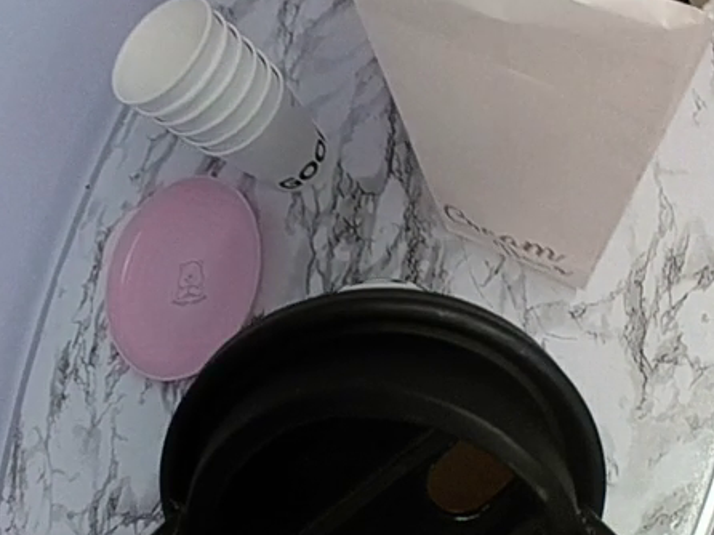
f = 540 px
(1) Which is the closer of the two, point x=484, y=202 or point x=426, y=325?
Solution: point x=426, y=325
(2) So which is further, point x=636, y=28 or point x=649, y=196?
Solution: point x=649, y=196
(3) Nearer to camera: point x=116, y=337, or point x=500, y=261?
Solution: point x=500, y=261
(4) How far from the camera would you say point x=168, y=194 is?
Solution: about 53.0 cm
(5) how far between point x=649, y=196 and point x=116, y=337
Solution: about 49.9 cm
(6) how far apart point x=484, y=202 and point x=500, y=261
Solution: about 11.8 cm
